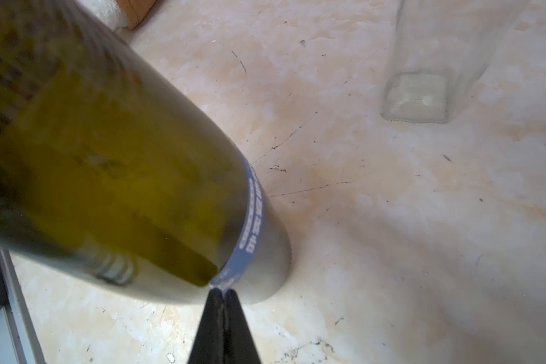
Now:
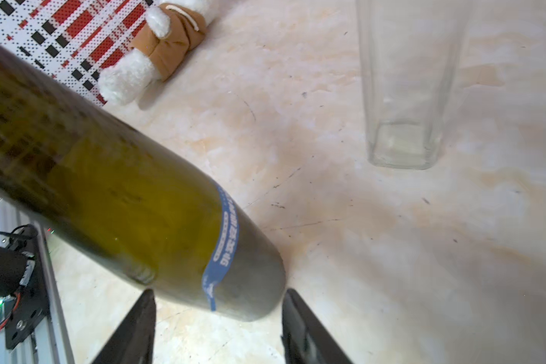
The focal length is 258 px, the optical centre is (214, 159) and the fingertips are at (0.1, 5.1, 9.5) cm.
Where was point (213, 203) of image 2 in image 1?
[233, 165]
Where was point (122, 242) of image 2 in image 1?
[88, 230]
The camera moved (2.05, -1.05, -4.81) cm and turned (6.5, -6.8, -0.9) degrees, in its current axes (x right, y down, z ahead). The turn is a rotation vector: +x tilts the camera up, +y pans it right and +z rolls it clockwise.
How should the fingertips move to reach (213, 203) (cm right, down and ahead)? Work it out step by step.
In image 1: (233, 165)
Lens distortion: small
Corrected for the turn = (233, 165) rotated by (-6.5, 6.8, 0.9) degrees = (264, 195)
Parallax in x = 264 − 213 = 51 px
Pixels from centre = 264 − 214 = 50 px
Depth = (focal length × move right − pixels from centre × move ahead) / parallax = (258 × 2.05 − 50 × (-4.81)) / 51 = (528.9 − (-240.5)) / 51 = 769.4 / 51 = 15.1 cm
Right of the camera ≈ -0.1 cm
Down from the camera ≈ 2.4 cm
From the fingertips = (right, down, depth) − fingertips = (-0.1, 2.4, 15.1) − (0.1, 5.1, 9.5) = (-0.2, -2.7, 5.6) cm
Would closing now pinch that exact spot? no
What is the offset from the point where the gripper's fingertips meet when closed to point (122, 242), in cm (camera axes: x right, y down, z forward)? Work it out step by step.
In image 1: (88, 230)
Lens distortion: small, but non-square pixels can throw off triangulation
Depth by eye ≈ 11.1 cm
Right of the camera ≈ -4.0 cm
Down from the camera ≈ 3.3 cm
From the fingertips = (right, down, depth) − fingertips = (-4.0, 3.3, 11.1) − (0.1, 5.1, 9.5) = (-4.1, -1.8, 1.6) cm
Would closing now pinch that exact spot? no
